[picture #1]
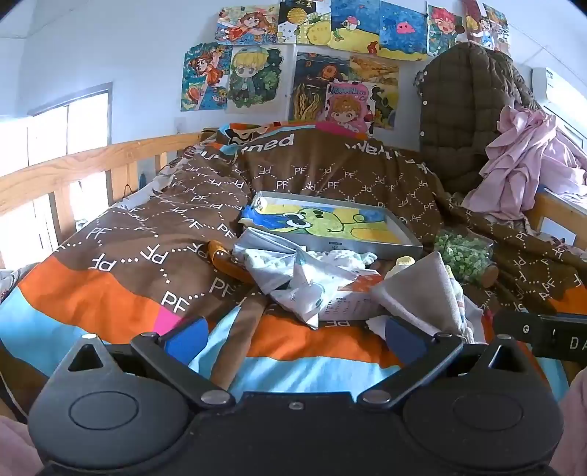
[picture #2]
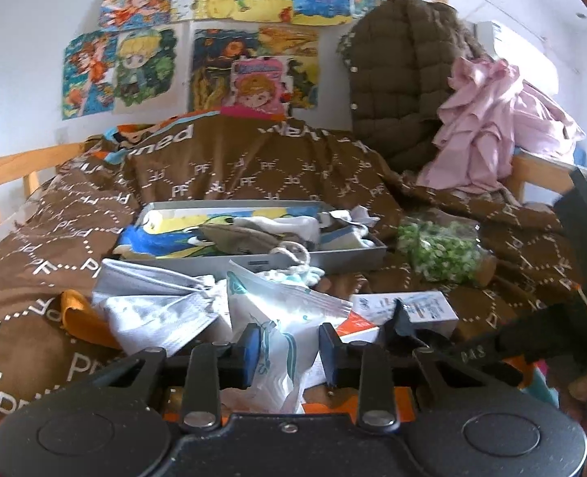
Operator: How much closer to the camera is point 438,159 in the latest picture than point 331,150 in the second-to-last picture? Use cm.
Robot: 17.2 cm
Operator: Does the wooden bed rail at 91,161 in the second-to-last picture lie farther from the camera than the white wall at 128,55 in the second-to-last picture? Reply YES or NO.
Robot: NO
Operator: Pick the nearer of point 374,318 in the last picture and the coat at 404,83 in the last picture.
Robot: point 374,318 in the last picture
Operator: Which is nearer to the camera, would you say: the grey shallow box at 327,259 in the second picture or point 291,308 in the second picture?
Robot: point 291,308 in the second picture
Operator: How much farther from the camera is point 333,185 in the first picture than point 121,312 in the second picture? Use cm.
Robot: 58.7 cm
